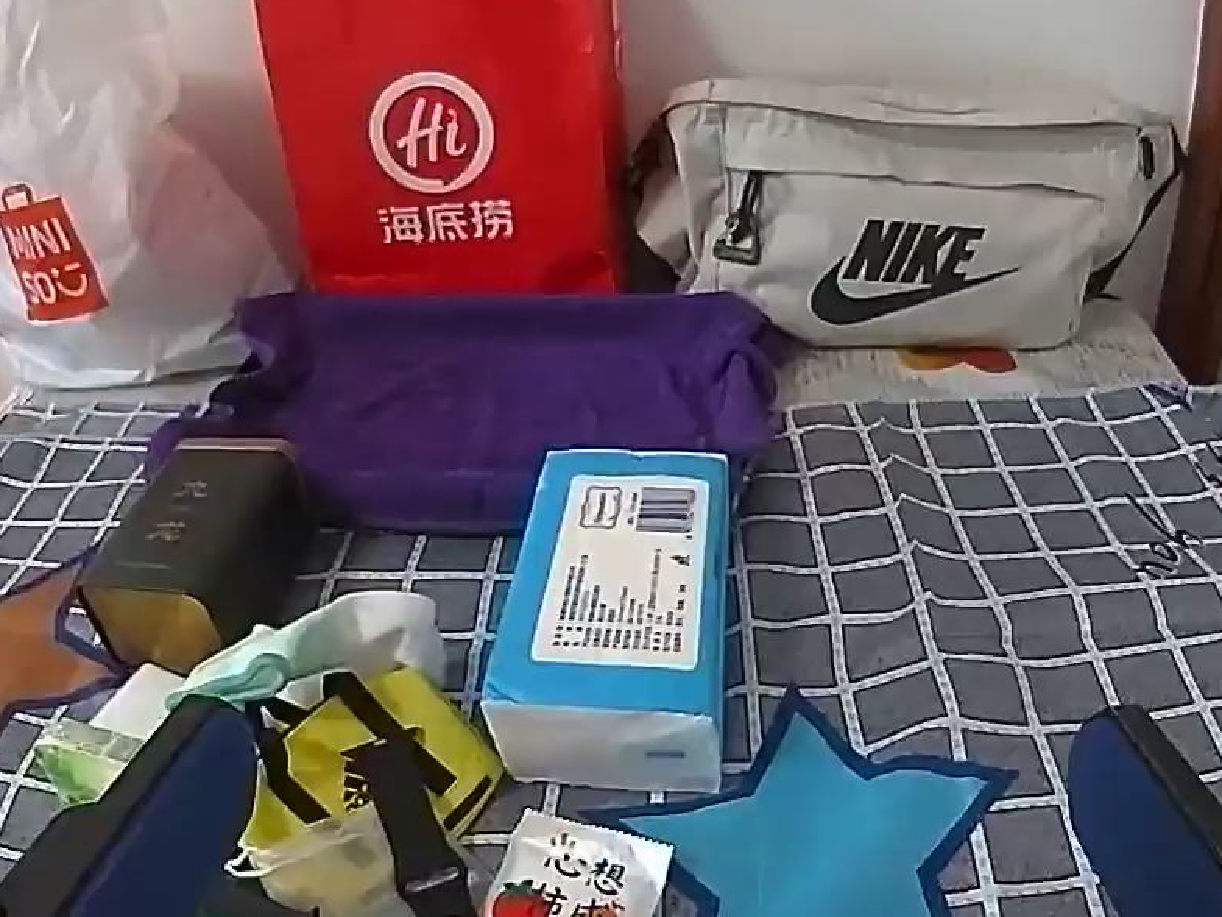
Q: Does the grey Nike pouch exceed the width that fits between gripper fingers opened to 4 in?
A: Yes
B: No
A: A
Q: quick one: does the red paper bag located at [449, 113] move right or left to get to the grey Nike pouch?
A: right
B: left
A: A
